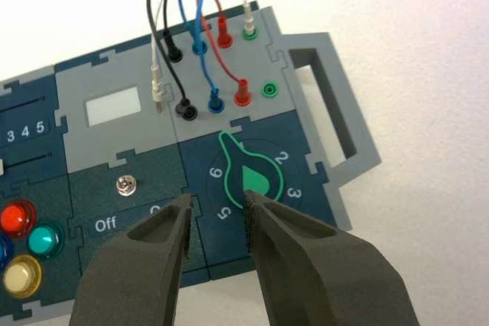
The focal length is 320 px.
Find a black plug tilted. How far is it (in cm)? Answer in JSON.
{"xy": [182, 107], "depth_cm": 26.5}
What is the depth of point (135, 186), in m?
0.258
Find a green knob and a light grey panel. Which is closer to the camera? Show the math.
Green knob: at (250, 174), depth ≈ 22.6 cm
Light grey panel: at (73, 117), depth ≈ 28.2 cm
Depths: 22.6 < 28.2
Closer: green knob
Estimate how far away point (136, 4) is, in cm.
38.6
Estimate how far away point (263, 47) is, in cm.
27.0
